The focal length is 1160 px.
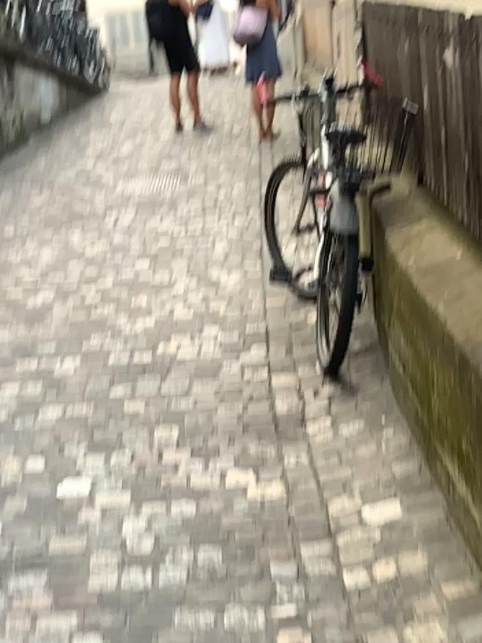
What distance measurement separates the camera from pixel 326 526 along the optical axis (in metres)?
3.16

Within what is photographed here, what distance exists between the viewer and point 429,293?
3.15 meters

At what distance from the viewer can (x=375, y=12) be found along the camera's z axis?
4.82 meters

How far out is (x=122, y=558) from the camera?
309cm

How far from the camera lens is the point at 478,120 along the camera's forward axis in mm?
2993

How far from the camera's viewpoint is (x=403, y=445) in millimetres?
3629

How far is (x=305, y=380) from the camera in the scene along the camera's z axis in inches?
170

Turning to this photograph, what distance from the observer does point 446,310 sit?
2.97 m
